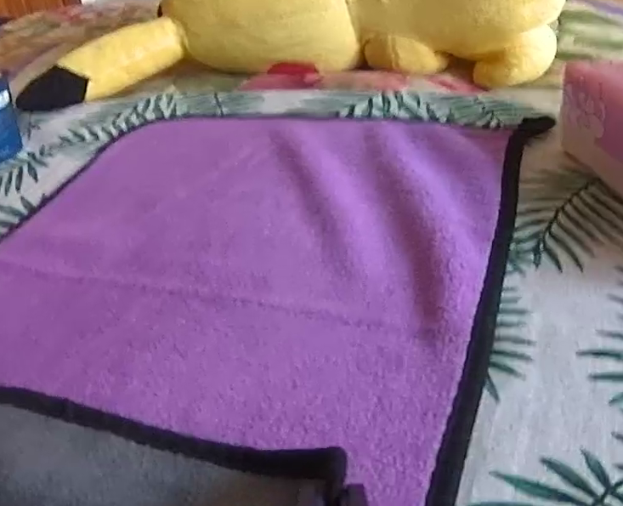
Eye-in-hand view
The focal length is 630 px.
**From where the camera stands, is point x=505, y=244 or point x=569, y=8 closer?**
point x=505, y=244

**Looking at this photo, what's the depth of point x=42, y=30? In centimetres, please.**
82.6

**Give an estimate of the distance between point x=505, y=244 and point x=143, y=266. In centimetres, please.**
17.2

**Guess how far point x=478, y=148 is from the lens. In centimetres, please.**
35.2

